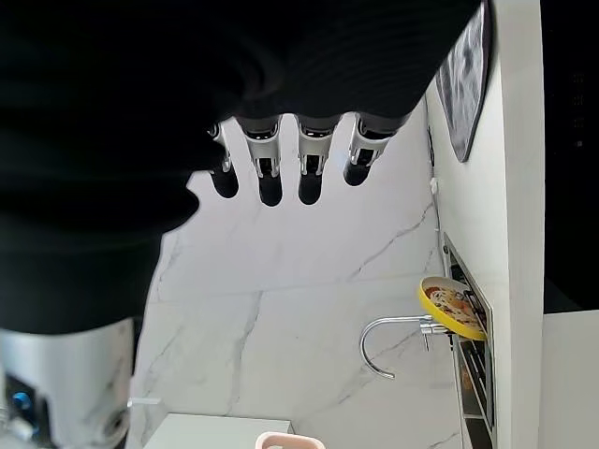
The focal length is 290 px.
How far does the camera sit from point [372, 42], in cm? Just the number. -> 6.2
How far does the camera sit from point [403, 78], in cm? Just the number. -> 7.5
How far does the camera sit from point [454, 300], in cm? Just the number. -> 66.7
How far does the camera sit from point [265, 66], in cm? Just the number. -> 6.2
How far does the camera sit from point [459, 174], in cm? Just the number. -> 56.7
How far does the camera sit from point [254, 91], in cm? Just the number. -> 7.2
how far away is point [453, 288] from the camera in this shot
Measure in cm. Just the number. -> 70.5
